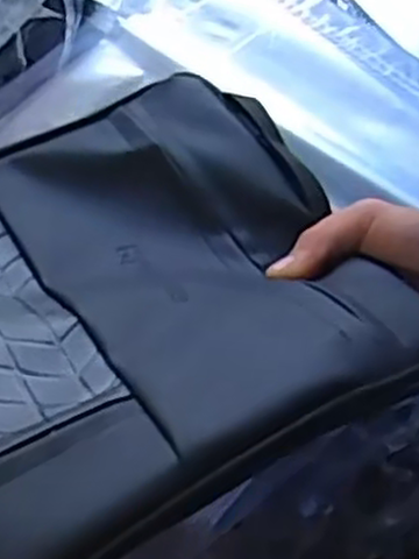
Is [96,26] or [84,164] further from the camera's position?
[96,26]

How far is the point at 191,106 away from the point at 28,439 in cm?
23.1

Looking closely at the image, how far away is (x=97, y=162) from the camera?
19.15 inches

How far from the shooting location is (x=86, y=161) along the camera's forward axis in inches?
19.26

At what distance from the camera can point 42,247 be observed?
458 millimetres

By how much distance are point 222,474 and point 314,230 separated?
5.98 inches

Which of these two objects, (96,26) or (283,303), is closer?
(283,303)

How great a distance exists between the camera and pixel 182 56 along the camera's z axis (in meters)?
0.647

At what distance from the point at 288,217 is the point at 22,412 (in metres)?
0.169

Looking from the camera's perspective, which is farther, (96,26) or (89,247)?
(96,26)

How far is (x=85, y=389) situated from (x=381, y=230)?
0.532 feet

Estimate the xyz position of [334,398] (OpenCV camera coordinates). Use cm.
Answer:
(4.7, 4.4, 33.0)

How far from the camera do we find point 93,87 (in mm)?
661

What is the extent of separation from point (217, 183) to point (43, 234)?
0.093 m

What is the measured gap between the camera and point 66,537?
0.995 ft

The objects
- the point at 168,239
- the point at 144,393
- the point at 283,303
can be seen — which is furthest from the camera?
the point at 168,239

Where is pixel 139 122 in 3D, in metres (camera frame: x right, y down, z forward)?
(-0.040, -0.090, 0.498)

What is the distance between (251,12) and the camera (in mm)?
667

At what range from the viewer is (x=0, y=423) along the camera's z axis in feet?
1.143

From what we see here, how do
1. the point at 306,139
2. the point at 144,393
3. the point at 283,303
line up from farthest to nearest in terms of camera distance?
the point at 306,139 > the point at 283,303 > the point at 144,393

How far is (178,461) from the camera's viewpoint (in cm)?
31.8

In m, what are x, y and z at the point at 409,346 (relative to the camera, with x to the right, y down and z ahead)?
(0.082, 0.028, 0.356)
